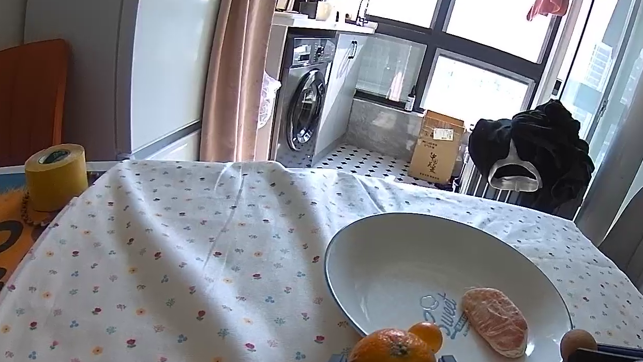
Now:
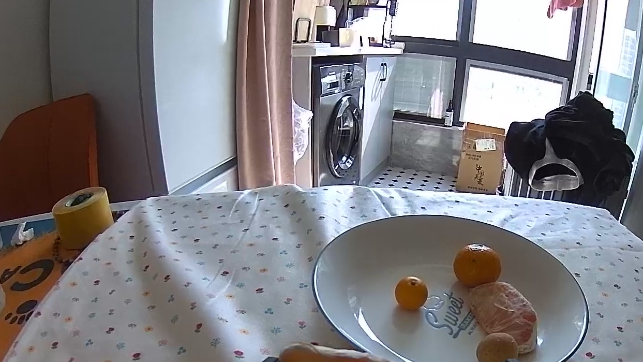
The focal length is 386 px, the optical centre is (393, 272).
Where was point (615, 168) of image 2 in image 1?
[574, 176]
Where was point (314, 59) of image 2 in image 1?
[290, 30]
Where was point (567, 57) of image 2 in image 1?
[537, 60]
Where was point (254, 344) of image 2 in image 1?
[260, 335]
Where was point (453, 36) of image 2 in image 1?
[427, 23]
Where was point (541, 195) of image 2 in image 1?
[498, 193]
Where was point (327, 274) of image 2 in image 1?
[337, 268]
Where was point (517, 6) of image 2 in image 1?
[497, 4]
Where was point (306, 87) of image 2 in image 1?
[278, 57]
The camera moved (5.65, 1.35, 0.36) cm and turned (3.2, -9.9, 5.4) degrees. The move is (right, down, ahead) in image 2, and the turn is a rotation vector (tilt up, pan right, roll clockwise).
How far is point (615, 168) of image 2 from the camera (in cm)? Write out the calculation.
Same point in image 1: (574, 176)
Lens distortion: too large to triangulate
Depth by eye ~ 104.6 cm
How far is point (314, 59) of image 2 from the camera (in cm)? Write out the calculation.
Same point in image 1: (290, 30)
Lens distortion: too large to triangulate
Depth by eye ~ 141.8 cm
